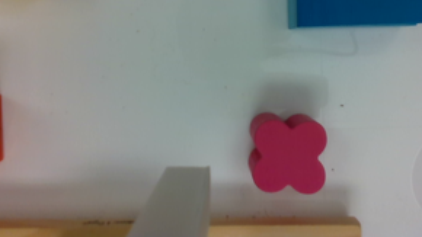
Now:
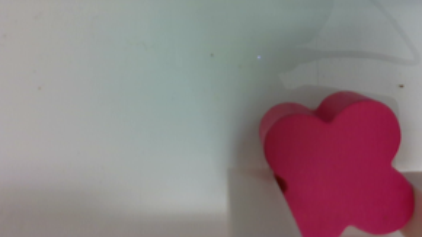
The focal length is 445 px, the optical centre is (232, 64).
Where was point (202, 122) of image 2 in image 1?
[219, 129]
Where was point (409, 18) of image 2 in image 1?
[346, 66]
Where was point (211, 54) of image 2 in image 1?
[224, 88]
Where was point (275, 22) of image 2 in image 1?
[264, 68]
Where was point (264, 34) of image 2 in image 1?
[256, 75]
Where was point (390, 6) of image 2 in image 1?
[334, 59]
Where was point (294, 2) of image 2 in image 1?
[275, 56]
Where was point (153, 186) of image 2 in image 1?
[189, 167]
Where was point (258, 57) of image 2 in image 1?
[253, 89]
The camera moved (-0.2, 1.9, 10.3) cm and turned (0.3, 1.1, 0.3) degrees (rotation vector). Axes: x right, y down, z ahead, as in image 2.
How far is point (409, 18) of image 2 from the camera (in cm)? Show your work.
In image 1: (346, 66)
Lens distortion: small
Without the rotation = (346, 66) rotated by (-0.3, -1.1, -0.3) degrees = (337, 68)
Disparity in x = 337 - 409 = -72 px
Pixels from centre = 337 - 232 = 105 px
Depth = (focal length * move right - pixels from centre * move ahead) / disparity = (445 * (-0.2) - 105 * 10.3) / (-72) = (-89 - 1081.5) / (-72) = -1170.5 / (-72) = 16.3 cm
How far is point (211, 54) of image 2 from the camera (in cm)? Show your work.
In image 1: (224, 88)
Lens distortion: small
Without the rotation = (224, 88) rotated by (-0.3, -1.1, -0.3) degrees = (216, 90)
Disparity in y = 90 - 54 = 36 px
Pixels from centre = 90 - 64 = 26 px
Depth = (focal length * move down - pixels from centre * move ahead) / disparity = (445 * 1.9 - 26 * 10.3) / 36 = (845.5 - 267.8) / 36 = 577.7 / 36 = 16.0 cm
